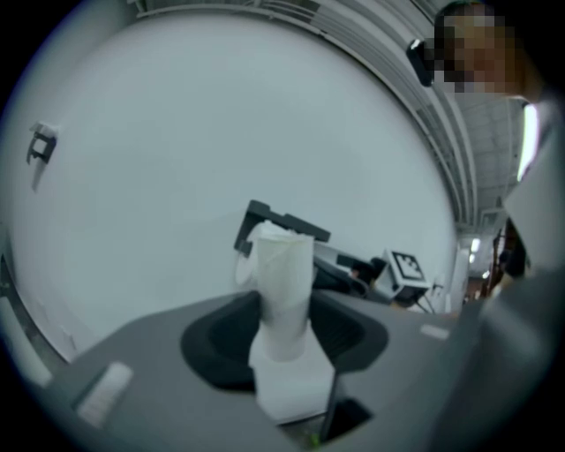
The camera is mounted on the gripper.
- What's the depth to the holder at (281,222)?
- ~22.3 centimetres
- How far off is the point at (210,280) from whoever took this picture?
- ~26.6 centimetres
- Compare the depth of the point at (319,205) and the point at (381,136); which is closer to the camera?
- the point at (319,205)
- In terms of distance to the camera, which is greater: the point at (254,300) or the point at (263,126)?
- the point at (263,126)
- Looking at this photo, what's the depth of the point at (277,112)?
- ~32.7 centimetres
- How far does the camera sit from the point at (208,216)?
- ~27.1 centimetres
